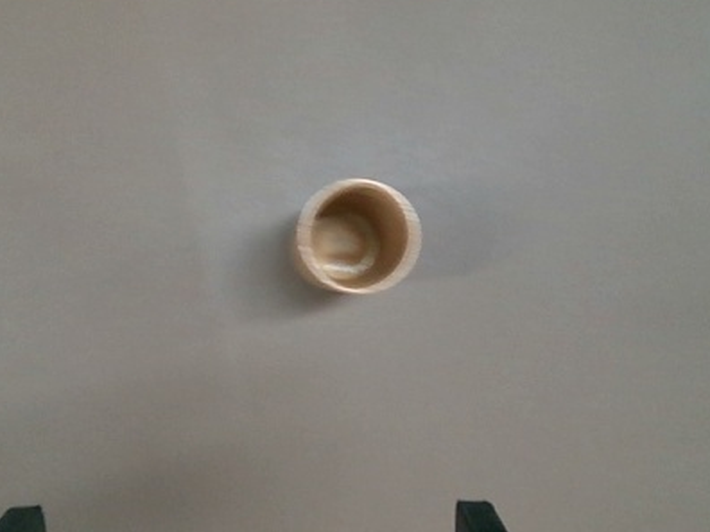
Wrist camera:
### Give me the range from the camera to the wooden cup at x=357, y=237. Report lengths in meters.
0.593 m, roughly.

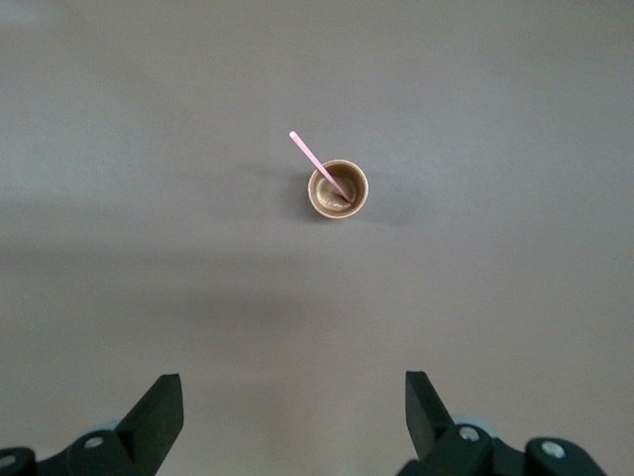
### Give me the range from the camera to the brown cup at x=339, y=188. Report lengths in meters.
0.596 m, roughly.

